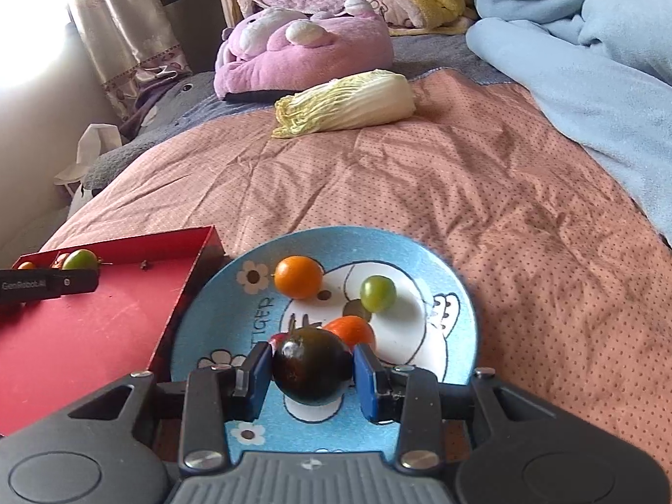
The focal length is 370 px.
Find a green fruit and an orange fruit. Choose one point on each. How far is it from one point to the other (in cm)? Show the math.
Green fruit: pixel (377, 291), depth ~ 25.5 cm
Orange fruit: pixel (298, 275), depth ~ 27.7 cm
Offset in the image plane ~ 5.7 cm
Depth offset = 27.7 - 25.5 = 2.2 cm
Total distance = sqrt(offset in the image plane**2 + depth offset**2) = sqrt(5.7**2 + 2.2**2) = 6.1 cm
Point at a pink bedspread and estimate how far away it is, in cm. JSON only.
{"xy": [591, 315], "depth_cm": 19.7}
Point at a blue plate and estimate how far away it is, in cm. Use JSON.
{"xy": [429, 328], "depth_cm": 24.3}
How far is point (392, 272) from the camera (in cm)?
28.3
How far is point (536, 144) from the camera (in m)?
0.374
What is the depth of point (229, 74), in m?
0.646
